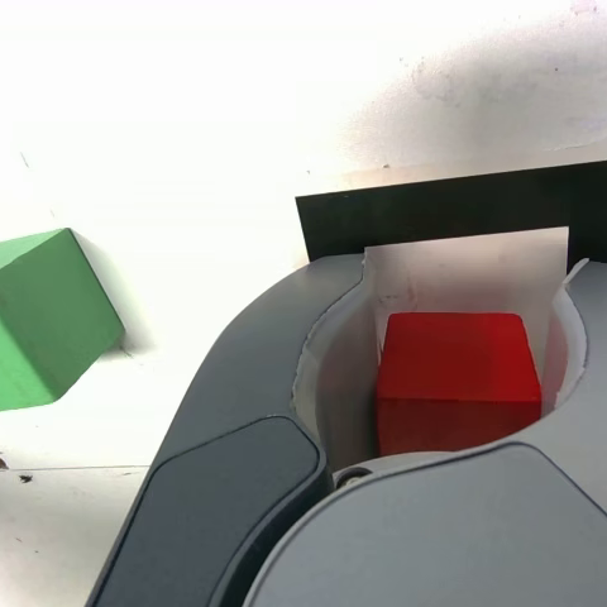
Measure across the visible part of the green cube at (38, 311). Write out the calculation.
True size ≈ 5.1 cm
Edge pixels: (28, 237), (52, 401)
Size in pixels = √((52 − 28)² + (401 − 237)²) = 166 px
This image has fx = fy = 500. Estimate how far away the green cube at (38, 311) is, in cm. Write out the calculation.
Distance = focal length × true size ÷ size in pixels = 500 × 5.1 ÷ 166 = 15.4 cm
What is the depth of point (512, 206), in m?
0.143
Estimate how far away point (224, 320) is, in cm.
17.1
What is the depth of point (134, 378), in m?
0.188
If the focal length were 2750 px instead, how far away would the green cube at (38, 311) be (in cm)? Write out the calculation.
Distance = focal length × true size ÷ size in pixels = 2750 × 5.1 ÷ 166 = 84.5 cm
